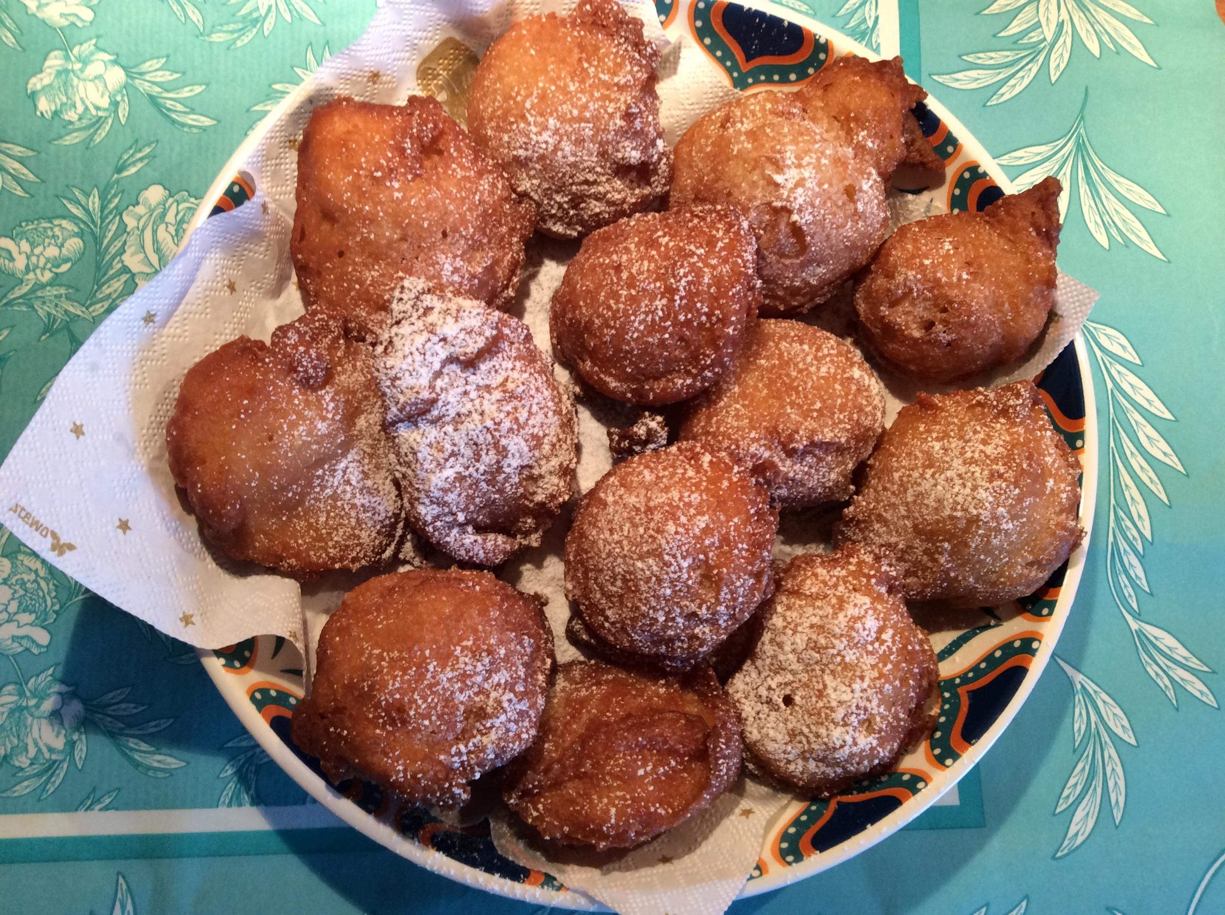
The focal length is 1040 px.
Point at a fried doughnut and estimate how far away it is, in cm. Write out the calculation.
Position in the image: (473, 424)
Opposite edges: (421, 282), (514, 551)
Size in the image = √((514 - 421)² + (551 - 282)²) = 285 px
Physical size ≈ 8.3 cm
Depth = focal length · physical size / size in the image = 1040 · 8.3 / 285 = 30.3 cm
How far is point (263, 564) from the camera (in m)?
0.320
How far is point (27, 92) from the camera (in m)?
0.392
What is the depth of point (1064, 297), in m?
0.342
